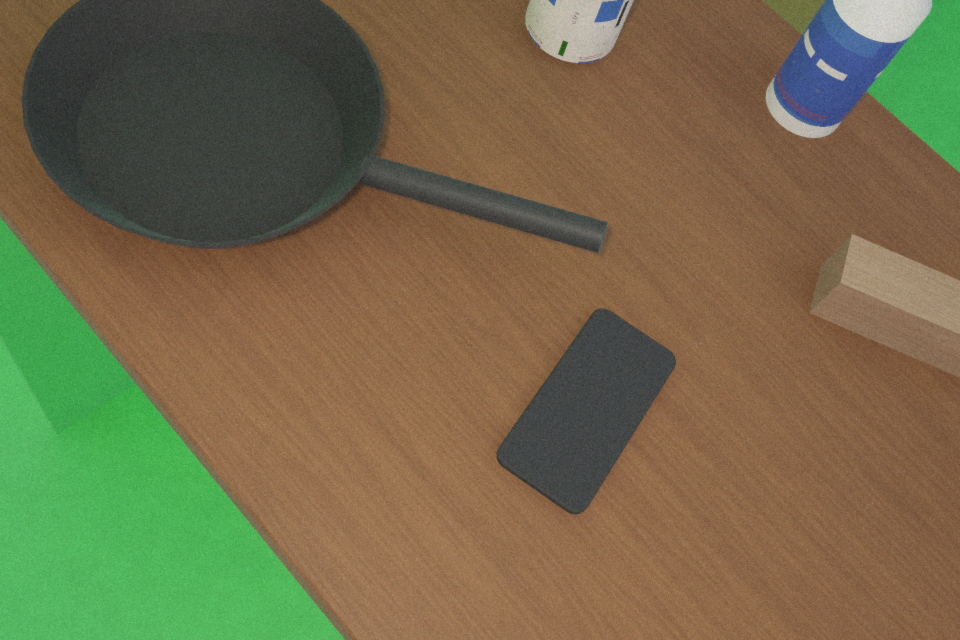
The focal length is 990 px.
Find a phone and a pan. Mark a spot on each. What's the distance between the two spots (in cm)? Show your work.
Phone: pixel (586, 411), depth ≈ 66.7 cm
Pan: pixel (230, 123), depth ≈ 72.4 cm
Difference in the image plane ≈ 32.5 cm
Depth difference = 72.4 - 66.7 = 5.7 cm
Total distance = √(difference in the image plane² + depth difference²) = √(32.5² + 5.7²) = 33.0 cm
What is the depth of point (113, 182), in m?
0.69
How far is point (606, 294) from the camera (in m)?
0.72
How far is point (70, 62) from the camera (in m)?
0.70
